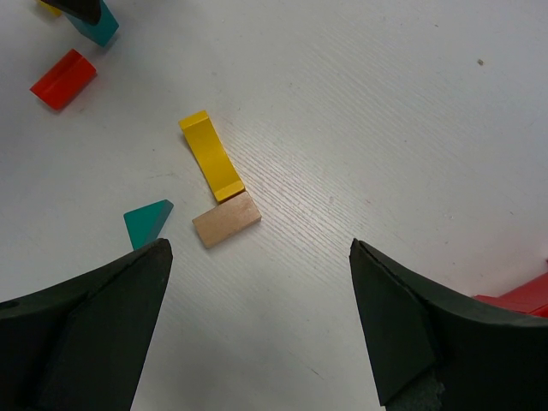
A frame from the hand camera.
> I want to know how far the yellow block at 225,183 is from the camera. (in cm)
I'd estimate 26.9 cm.
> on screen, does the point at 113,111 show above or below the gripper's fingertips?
In the picture, the point at 113,111 is above the gripper's fingertips.
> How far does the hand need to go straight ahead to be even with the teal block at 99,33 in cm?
It's 21.8 cm.
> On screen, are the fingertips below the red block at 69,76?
Yes.
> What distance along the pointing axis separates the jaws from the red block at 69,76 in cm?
18.3 cm forward.
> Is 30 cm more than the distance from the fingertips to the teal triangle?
Yes
